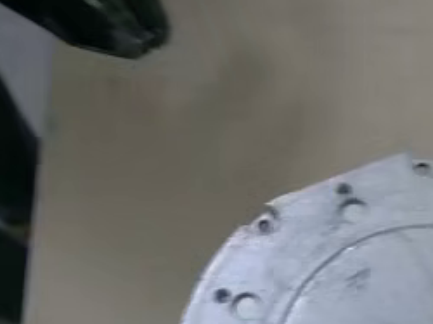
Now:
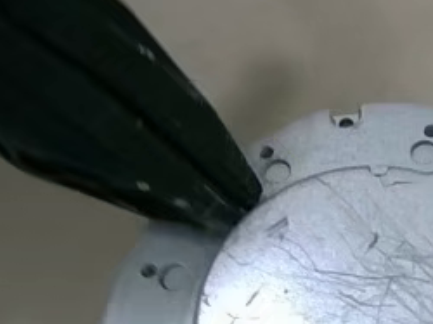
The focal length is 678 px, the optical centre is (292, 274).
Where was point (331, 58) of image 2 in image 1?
[427, 128]
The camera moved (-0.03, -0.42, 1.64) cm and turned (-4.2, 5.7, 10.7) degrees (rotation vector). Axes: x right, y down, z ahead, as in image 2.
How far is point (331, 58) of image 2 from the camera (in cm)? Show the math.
In image 1: (427, 128)
Lens distortion: small
Without the rotation = (427, 128) rotated by (4.2, -5.7, -10.7) degrees = (326, 61)
Shift in x = 326 - 331 = -5 px, too small to triangulate
Estimated depth: about 17.1 cm
